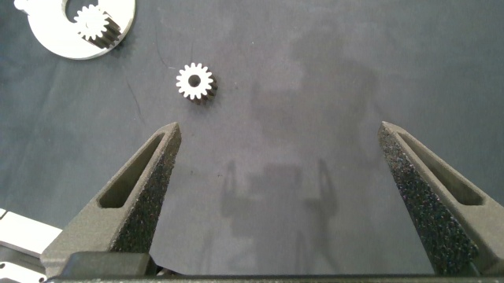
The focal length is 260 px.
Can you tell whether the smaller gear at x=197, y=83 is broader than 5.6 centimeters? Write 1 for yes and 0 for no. 0
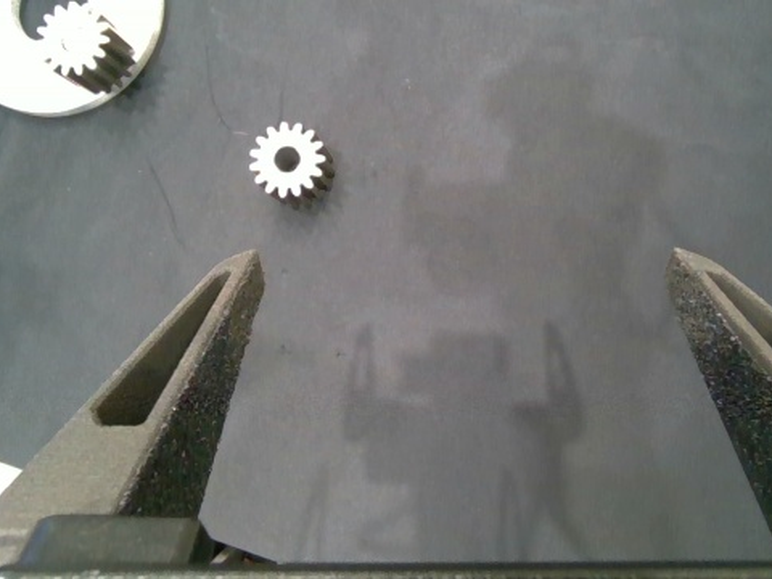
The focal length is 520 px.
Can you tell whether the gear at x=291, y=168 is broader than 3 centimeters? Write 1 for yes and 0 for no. 1
